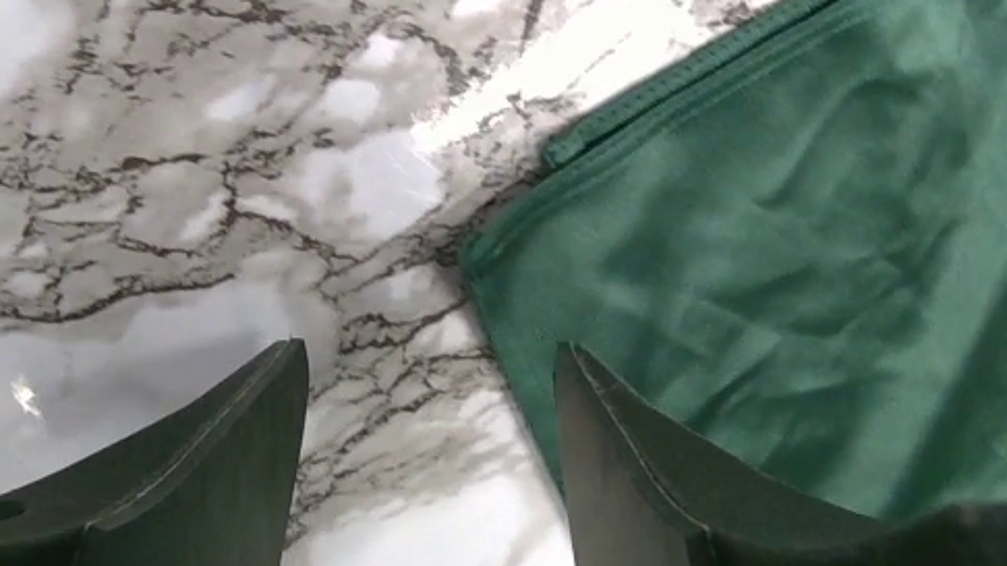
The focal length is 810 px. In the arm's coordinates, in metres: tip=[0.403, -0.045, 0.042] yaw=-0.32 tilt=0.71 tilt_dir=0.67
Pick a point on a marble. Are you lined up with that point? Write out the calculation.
Marble: pixel (183, 42)
Where the gripper would land, going straight down: (384, 318)
Offset right in the picture ≈ -0.036 m
Offset up in the picture ≈ 0.057 m
Picture right, in the arm's axes = (cos(yaw), sin(yaw)) = (cos(-0.32), sin(-0.32)) = (0.949, -0.315)
Picture up, in the arm's axes = (-sin(yaw), cos(yaw)) = (0.315, 0.949)
Move = offset right × picture right + offset up × picture up = -0.036 × (0.949, -0.315) + 0.057 × (0.315, 0.949) = (-0.016, 0.065) m
Target = tip + move = (0.403, -0.045) + (-0.016, 0.065) = (0.387, 0.020) m
Length of the move = √((-0.016)² + 0.065²) = 0.067 m
Lined up (within 0.02 m)? 0.067 ≥ 0.02, so no
